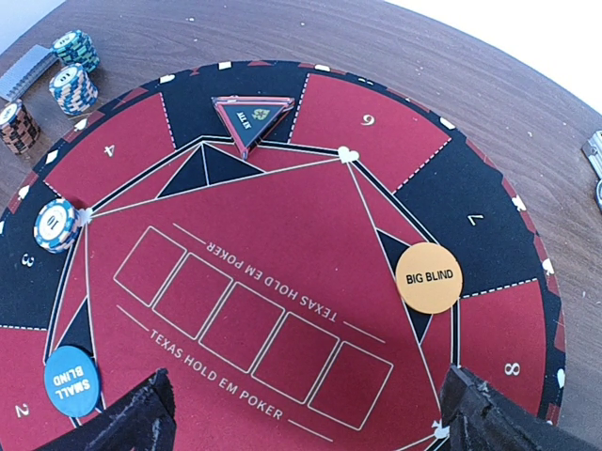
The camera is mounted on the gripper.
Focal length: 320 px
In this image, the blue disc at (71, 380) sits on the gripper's left.
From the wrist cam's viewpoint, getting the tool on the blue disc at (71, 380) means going down.
